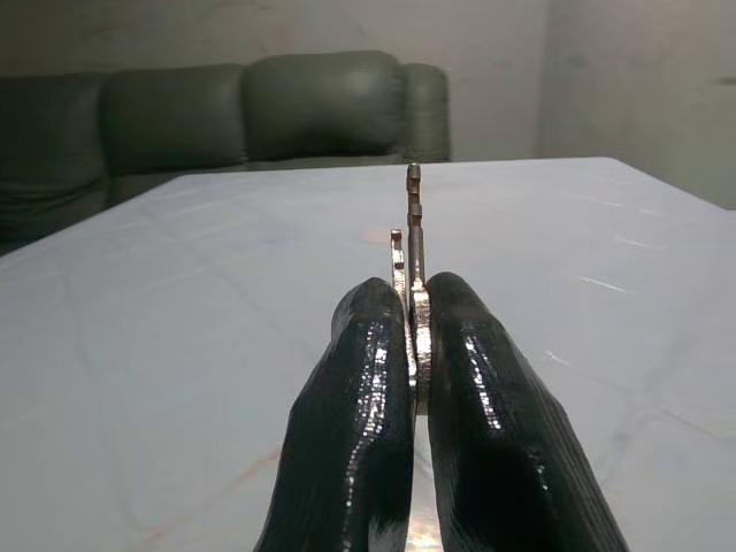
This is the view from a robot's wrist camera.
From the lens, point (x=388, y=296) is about 3.3 inches away.
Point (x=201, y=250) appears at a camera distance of 17.9 inches.
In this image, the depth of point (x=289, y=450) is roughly 2.4 inches.
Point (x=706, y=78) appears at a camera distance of 34.0 inches.
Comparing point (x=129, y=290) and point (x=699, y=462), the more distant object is point (x=129, y=290).
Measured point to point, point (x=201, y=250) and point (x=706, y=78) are 37.5 inches apart.
